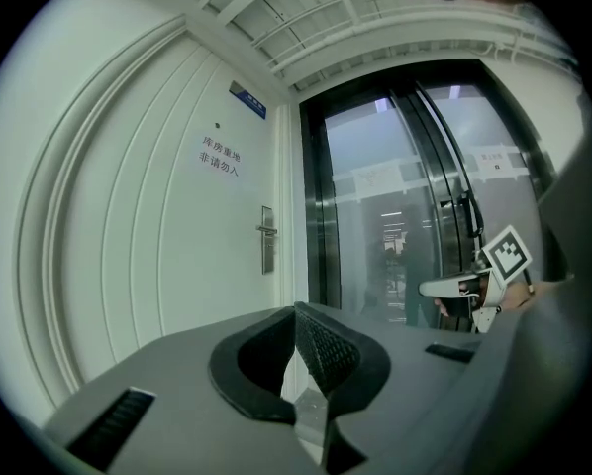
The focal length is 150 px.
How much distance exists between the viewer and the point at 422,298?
717 millimetres

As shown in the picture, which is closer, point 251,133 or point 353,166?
point 251,133

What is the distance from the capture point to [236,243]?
0.581m

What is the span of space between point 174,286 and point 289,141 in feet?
3.516

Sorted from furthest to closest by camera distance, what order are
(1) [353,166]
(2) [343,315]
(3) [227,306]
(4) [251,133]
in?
1. (1) [353,166]
2. (4) [251,133]
3. (3) [227,306]
4. (2) [343,315]

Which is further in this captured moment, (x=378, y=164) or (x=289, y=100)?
(x=289, y=100)

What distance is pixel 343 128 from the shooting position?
113.2 centimetres

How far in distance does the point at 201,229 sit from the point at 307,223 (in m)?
0.728

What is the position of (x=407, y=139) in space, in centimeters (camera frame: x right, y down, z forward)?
(82.9, -71.8, 82.8)

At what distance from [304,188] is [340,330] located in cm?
111.8

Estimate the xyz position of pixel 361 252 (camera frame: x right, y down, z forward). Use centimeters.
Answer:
(44.7, 10.3, 96.6)

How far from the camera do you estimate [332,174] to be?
3.759 ft

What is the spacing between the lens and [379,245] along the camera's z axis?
2.975 feet

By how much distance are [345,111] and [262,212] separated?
4.335 ft

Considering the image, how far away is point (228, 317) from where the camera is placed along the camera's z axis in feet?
1.633

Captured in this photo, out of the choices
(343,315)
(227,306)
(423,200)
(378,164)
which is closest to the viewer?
(343,315)

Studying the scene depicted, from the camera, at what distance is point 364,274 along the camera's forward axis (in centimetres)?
93.6

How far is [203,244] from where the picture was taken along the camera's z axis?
1.515 ft

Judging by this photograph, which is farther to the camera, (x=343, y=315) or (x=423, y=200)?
(x=423, y=200)

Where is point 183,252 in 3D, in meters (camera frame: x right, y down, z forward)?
(-0.351, 0.049, 0.399)

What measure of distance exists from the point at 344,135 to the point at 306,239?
980 millimetres

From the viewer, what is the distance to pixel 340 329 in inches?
2.85

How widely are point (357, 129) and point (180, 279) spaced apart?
1.531 meters
